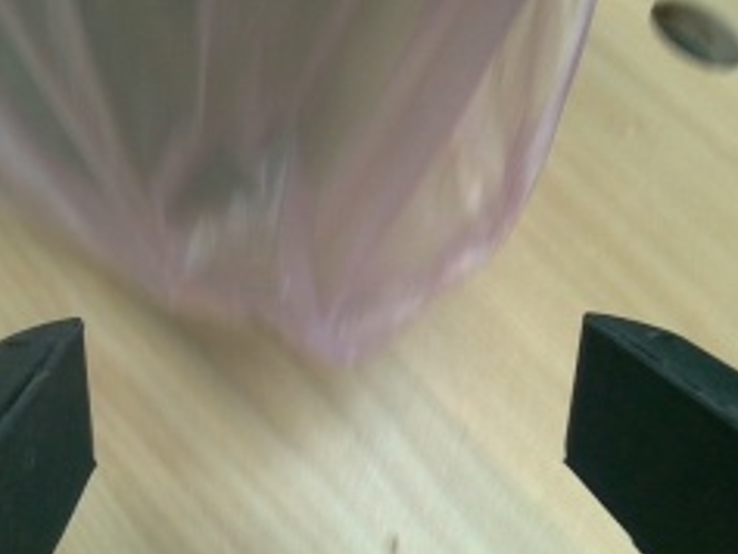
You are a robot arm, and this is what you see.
The spot at pixel (453, 536) is how far from the camera (millimeters)? Answer in a sentence.
Measured from the camera, the spot at pixel (453, 536) is 183 mm away.
The spot at pixel (580, 63) is how far from the camera (millimeters)? Answer in a sentence.
Measured from the camera, the spot at pixel (580, 63) is 314 mm away.
The spot at pixel (123, 393) is how far from the camera (millimeters)? Answer in a sentence.
Measured from the camera, the spot at pixel (123, 393) is 172 mm away.
The spot at pixel (608, 76) is how far from the camera (millimeters)? Answer in a sentence.
Measured from the camera, the spot at pixel (608, 76) is 316 mm away.
The spot at pixel (456, 511) is how far from the camera (millimeters)? Answer in a sentence.
Measured from the camera, the spot at pixel (456, 511) is 187 mm away.
The spot at pixel (664, 144) is how far from the camera (millimeters)? Answer in a sentence.
Measured from the camera, the spot at pixel (664, 144) is 303 mm away.
Estimate the distance between the camera and the spot at pixel (309, 347). Answer in millimeters. Answer in a sentence.
The spot at pixel (309, 347) has a depth from the camera of 195 mm.
